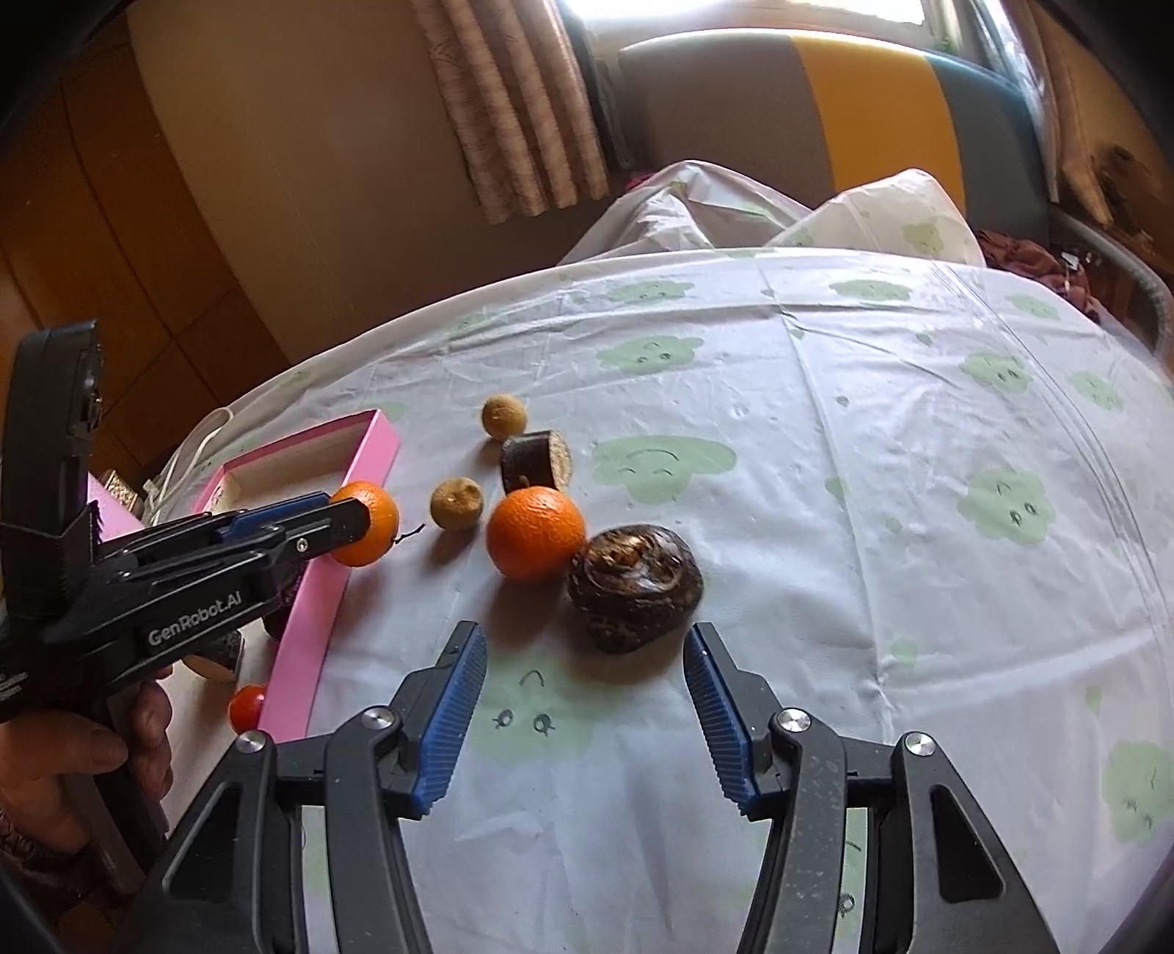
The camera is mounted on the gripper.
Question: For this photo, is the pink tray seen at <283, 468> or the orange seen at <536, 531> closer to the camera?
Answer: The orange.

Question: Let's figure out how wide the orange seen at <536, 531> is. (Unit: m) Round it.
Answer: 0.04 m.

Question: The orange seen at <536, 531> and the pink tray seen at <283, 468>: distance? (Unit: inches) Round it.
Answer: 10 in.

